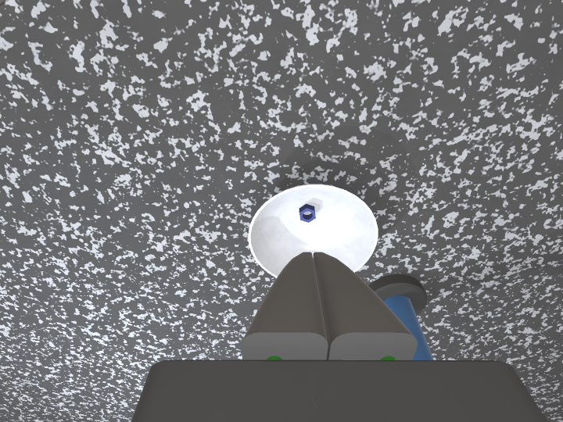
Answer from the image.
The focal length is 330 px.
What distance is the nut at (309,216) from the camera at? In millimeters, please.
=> About 413 millimeters from the camera.
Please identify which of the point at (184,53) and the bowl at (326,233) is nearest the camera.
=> The closer one is the point at (184,53).
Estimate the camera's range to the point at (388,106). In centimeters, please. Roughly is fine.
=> I'd estimate 34 centimeters.
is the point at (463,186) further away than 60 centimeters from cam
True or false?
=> False.
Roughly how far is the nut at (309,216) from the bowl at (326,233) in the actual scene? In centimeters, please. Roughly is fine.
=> I get 4 centimeters.
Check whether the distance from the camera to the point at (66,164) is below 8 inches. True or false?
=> False.
